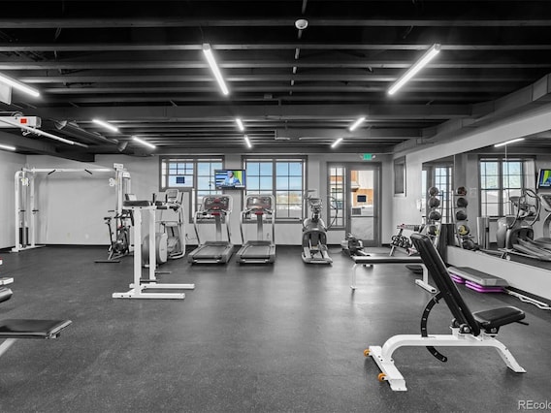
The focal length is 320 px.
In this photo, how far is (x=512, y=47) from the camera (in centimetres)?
337

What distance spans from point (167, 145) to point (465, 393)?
8.48m

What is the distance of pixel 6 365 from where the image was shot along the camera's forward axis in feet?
8.51

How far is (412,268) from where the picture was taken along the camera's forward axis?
6253 mm

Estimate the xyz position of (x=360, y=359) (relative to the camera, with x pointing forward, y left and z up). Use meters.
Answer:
(2.76, -0.72, -1.31)

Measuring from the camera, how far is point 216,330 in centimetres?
336

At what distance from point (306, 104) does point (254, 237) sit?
5153mm

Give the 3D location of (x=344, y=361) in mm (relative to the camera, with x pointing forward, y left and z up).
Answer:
(2726, -585, -1308)

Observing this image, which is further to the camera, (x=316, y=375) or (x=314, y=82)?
(x=314, y=82)

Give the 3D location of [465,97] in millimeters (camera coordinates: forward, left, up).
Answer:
(5047, -2947, 1698)

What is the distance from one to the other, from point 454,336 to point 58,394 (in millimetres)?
2982

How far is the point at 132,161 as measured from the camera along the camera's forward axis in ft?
31.9

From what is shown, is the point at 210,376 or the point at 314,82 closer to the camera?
the point at 210,376

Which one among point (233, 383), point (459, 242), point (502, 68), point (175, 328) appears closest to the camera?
point (233, 383)

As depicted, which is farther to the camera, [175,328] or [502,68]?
[502,68]

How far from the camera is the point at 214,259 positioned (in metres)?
6.89

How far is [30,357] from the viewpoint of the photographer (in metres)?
2.76

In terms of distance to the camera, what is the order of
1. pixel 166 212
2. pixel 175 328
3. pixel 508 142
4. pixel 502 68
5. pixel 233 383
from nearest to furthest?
pixel 233 383, pixel 175 328, pixel 502 68, pixel 508 142, pixel 166 212

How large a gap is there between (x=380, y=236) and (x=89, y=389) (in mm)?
8703

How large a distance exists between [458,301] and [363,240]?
759 cm

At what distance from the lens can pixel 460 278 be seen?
527 cm

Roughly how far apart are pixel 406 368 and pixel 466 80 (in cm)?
371

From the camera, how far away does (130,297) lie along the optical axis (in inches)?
176
